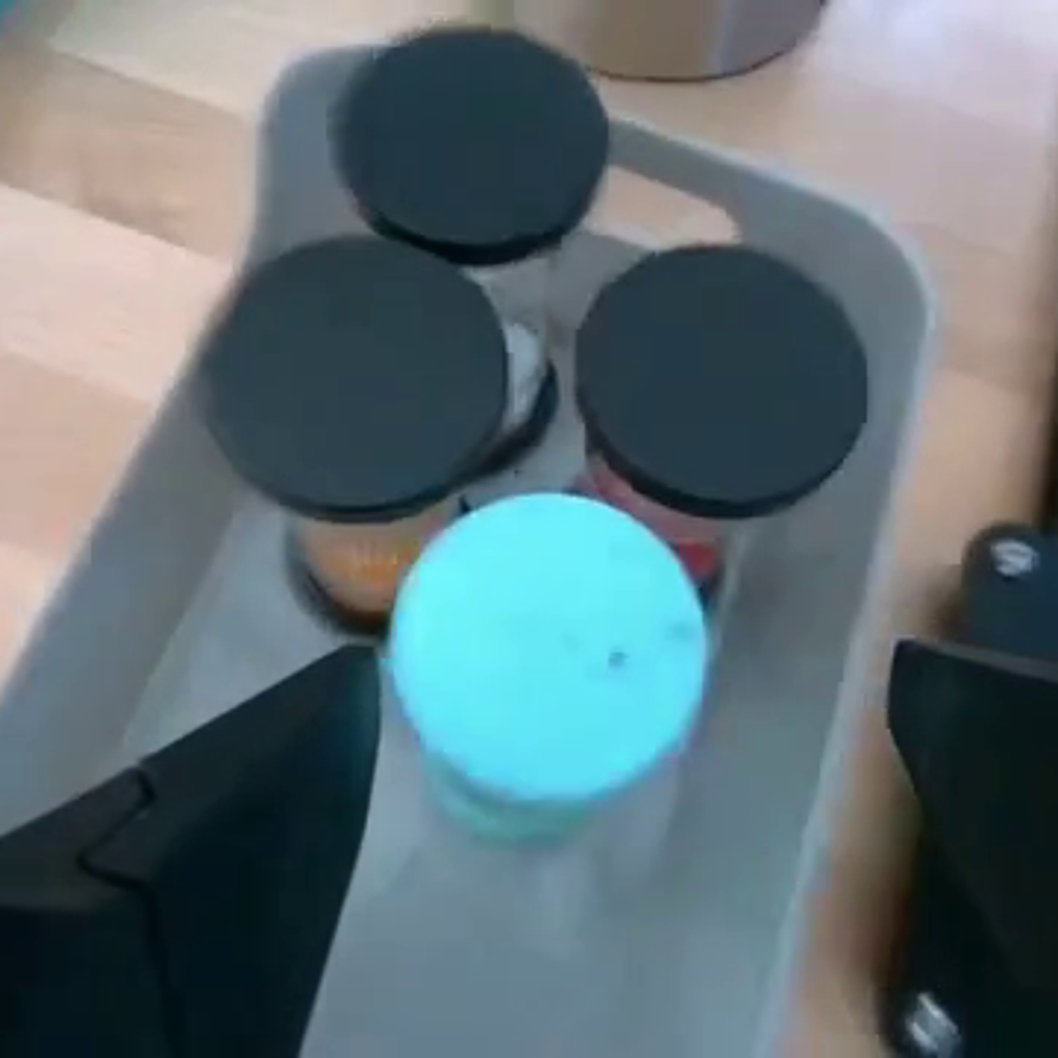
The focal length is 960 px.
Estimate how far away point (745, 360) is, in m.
0.152
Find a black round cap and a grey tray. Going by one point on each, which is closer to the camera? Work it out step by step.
Black round cap: pixel (721, 377), depth ~ 15.1 cm
Grey tray: pixel (171, 630), depth ~ 22.4 cm
Depths: 15.1 < 22.4
Closer: black round cap
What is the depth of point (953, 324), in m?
0.281
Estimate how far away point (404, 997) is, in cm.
20.4
